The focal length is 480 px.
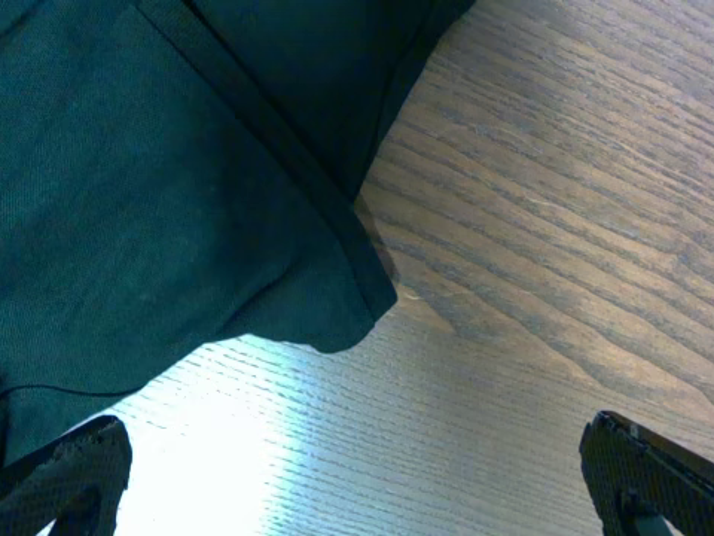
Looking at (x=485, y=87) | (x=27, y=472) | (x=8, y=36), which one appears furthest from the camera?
(x=485, y=87)

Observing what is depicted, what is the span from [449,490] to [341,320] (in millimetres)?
101

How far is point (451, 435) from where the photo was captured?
0.223 m

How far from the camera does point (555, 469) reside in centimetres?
23.1

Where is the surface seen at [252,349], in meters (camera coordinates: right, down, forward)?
(-0.045, 0.035, 0.208)

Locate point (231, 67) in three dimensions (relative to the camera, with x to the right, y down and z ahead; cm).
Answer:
(-4.7, -7.5, 18.0)

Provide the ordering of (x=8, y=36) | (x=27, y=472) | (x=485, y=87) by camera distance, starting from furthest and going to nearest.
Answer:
(x=485, y=87) → (x=8, y=36) → (x=27, y=472)

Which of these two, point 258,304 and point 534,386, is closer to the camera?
point 258,304

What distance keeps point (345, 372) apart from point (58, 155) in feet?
0.465

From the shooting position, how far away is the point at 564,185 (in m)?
0.219

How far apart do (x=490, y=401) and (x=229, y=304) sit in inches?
4.96

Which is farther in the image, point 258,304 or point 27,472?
point 258,304

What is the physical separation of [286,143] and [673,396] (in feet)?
0.720

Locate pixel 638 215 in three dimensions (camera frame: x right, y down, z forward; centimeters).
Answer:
(13.2, -2.5, 22.5)

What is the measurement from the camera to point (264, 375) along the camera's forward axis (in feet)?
0.689

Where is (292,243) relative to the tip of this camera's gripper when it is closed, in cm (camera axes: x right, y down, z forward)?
(-2.4, -4.3, 9.3)

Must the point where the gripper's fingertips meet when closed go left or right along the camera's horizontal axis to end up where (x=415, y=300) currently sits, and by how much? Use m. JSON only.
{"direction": "right", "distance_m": 0.027}

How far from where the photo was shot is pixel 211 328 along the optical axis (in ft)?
0.631

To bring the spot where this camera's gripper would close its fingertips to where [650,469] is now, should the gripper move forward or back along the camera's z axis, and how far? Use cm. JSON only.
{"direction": "back", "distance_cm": 2.1}

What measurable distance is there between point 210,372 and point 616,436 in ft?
0.540

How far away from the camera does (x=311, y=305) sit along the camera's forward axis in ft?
0.627

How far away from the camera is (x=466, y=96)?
210 millimetres

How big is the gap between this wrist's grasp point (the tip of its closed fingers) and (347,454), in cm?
13.2

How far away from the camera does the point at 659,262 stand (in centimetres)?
22.8

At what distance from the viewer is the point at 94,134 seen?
177 millimetres

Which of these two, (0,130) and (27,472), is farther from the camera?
(0,130)

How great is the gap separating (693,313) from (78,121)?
0.283 m
